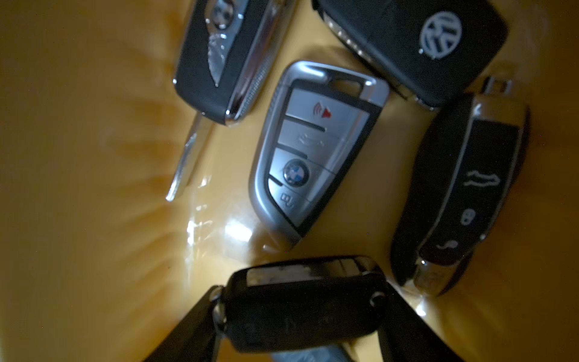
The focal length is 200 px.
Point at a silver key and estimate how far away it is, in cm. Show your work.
Position in the image: (312, 157)
Endpoints: (263, 125), (349, 167)
Apparent size = √((349 − 263)² + (167 − 125)²) = 96 px
Actual size ≈ 3.8 cm
Depth = focal length × actual size / apparent size = 200 × 3.8 / 96 = 7.9 cm
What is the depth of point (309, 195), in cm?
8.5
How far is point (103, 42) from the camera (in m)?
0.062
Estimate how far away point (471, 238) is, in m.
0.073
